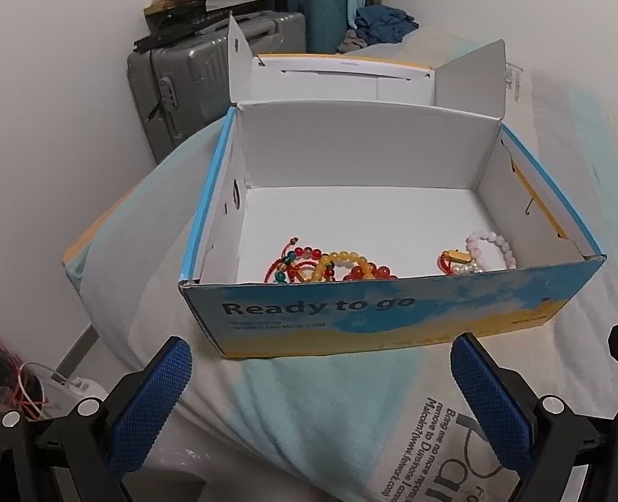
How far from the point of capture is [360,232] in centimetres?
36.1

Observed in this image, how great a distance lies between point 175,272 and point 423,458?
12.03 inches

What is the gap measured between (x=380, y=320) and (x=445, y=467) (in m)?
0.143

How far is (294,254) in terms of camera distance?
0.322 m

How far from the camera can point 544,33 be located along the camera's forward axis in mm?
733

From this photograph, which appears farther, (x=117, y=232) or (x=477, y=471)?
(x=117, y=232)

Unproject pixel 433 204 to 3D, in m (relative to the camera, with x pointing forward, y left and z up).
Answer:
(0.396, -0.162, 0.060)

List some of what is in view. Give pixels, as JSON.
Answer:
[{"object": "pale pink bead bracelet", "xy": [493, 246]}]

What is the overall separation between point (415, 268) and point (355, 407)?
157 millimetres

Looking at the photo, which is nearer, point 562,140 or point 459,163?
point 459,163

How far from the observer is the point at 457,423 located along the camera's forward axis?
225 millimetres

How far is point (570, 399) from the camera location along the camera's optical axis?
0.223 m

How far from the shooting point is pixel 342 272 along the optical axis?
12.75 inches

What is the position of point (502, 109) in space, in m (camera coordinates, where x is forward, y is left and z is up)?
(0.332, -0.247, 0.183)

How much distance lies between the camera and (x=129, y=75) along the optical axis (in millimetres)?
633

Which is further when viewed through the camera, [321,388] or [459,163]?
[459,163]

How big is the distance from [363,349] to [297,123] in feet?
0.809

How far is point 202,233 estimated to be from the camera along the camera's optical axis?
0.208 m
